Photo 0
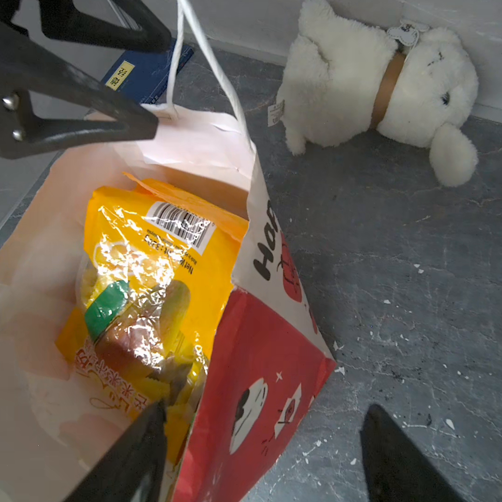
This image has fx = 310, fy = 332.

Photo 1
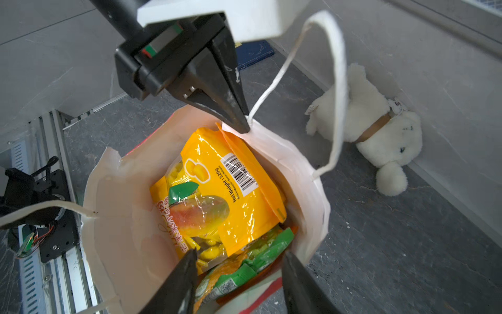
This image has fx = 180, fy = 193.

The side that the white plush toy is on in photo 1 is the right.
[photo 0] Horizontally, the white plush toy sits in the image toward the right.
